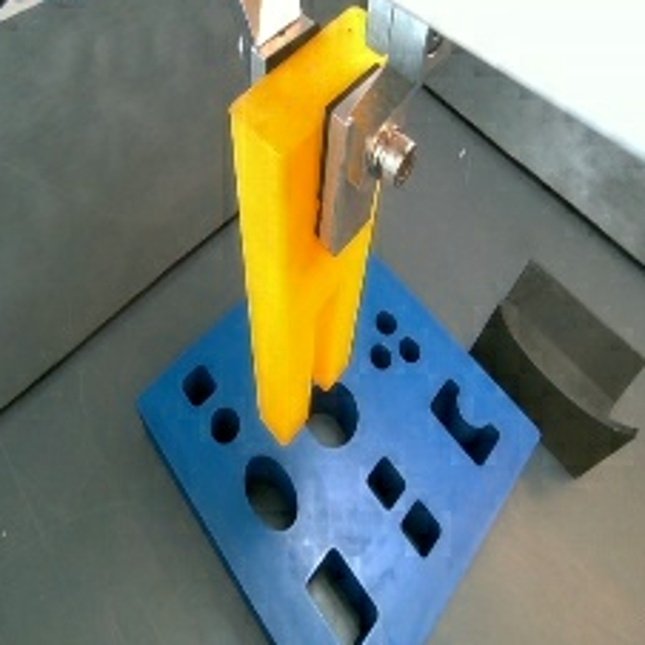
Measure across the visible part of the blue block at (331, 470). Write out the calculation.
Physical size ≈ 22.7 cm
Opposite edges: (229, 566), (461, 350)
Apparent size = √((461 − 229)² + (566 − 350)²) = 317 px
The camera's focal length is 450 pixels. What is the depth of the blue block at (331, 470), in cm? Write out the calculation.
Depth = focal length × physical size ÷ apparent size = 450 × 22.7 ÷ 317 = 32.2 cm
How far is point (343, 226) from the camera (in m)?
0.134
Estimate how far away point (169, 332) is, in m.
0.426
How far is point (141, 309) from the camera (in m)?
0.436
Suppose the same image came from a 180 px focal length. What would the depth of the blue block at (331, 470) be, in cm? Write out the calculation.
Depth = focal length × physical size ÷ apparent size = 180 × 22.7 ÷ 317 = 12.9 cm
